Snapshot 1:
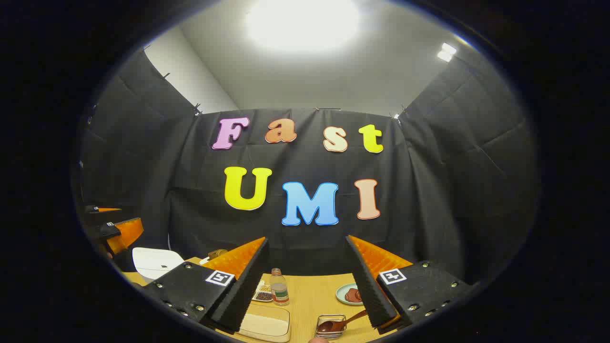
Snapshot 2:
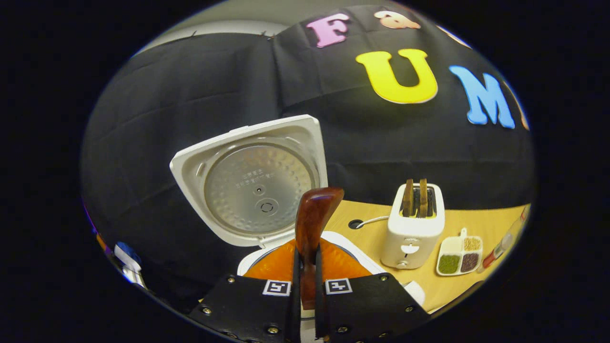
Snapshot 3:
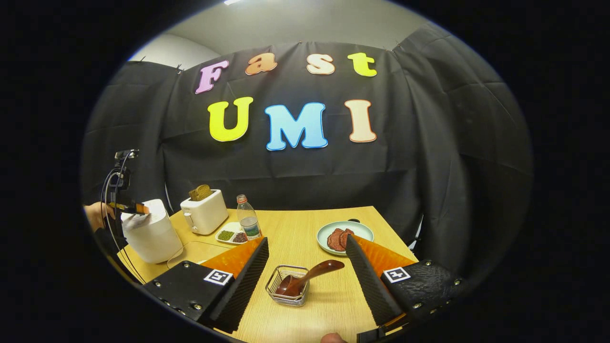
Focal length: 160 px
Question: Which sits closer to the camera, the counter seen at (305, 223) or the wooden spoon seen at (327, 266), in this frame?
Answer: The wooden spoon.

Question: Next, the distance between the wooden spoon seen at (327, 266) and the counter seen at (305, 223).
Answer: 17.1 inches.

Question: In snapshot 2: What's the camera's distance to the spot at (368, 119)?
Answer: 23.1 inches.

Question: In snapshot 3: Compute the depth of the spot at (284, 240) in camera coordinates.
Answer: 19.1 inches.

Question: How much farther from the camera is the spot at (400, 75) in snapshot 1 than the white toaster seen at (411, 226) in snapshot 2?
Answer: 46.4 inches.

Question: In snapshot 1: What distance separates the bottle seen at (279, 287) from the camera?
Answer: 14.4 inches.

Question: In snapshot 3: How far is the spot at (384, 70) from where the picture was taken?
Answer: 26.6 inches.

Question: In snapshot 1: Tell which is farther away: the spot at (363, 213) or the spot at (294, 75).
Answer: The spot at (294, 75).

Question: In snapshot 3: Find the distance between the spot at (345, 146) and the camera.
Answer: 30.5 inches.

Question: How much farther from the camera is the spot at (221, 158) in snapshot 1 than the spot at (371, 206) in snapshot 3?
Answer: 10.4 inches.

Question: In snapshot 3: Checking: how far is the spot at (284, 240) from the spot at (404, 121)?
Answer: 35.5 inches.

